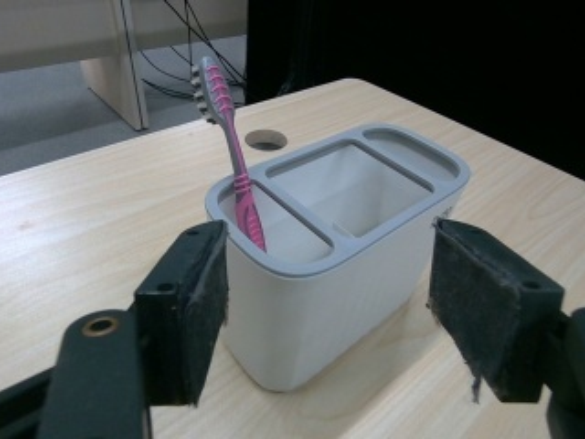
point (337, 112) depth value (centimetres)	53.4
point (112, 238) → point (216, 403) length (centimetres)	16.4
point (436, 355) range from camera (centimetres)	26.2
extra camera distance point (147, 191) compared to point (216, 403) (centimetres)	14.3
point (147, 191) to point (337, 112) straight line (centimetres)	28.1
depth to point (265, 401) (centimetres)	23.0
